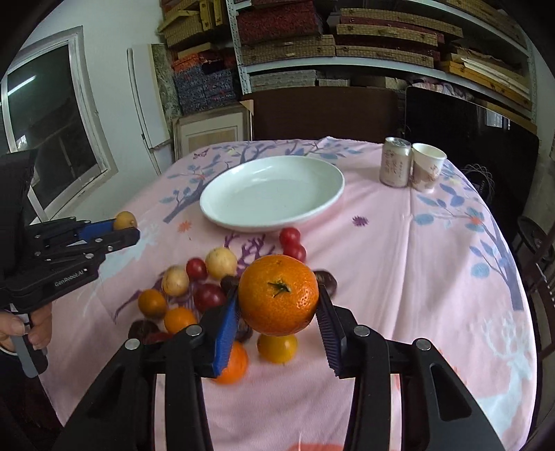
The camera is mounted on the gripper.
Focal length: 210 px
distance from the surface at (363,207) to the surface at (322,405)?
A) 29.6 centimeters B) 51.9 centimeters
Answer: A
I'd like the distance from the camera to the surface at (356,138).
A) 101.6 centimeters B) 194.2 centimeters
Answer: A
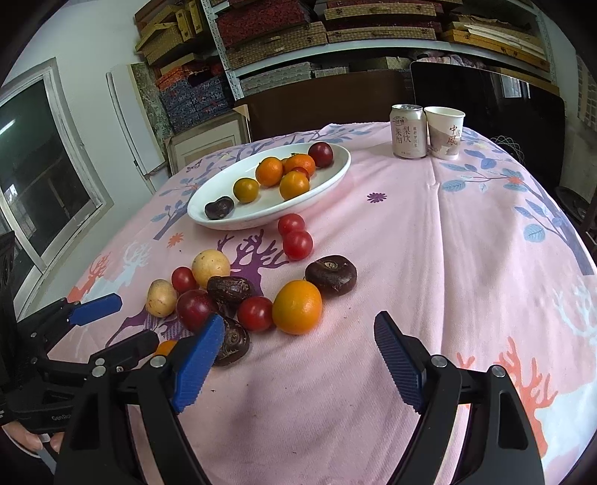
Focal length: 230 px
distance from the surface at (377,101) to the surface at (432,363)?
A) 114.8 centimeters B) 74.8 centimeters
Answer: A
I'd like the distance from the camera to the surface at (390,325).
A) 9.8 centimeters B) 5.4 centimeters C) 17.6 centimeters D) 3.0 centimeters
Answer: A
